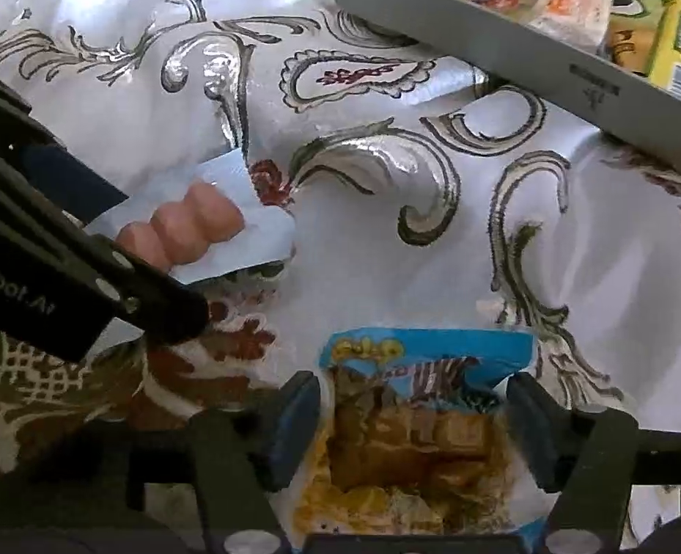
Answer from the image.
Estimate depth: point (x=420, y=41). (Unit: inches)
10.3 in
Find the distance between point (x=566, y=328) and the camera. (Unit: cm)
18.4 cm
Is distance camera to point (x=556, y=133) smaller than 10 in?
yes
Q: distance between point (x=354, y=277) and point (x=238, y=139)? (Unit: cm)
8.1 cm
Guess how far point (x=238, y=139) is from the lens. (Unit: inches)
9.0 in
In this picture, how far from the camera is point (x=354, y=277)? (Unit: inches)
7.9 in
